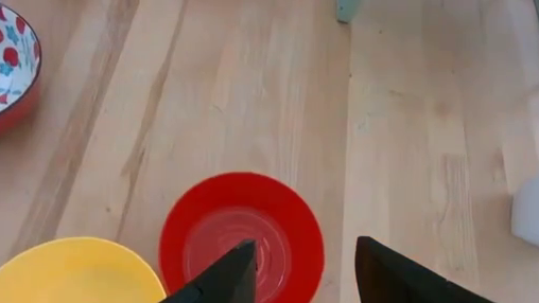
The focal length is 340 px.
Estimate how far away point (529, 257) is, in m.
0.34
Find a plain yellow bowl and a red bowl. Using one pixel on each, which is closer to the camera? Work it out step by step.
Plain yellow bowl: pixel (79, 279), depth ~ 24.8 cm
Red bowl: pixel (241, 206), depth ~ 28.9 cm
Depths: 24.8 < 28.9
Closer to the camera: plain yellow bowl
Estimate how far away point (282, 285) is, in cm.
27.6
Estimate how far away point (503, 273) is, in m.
0.33
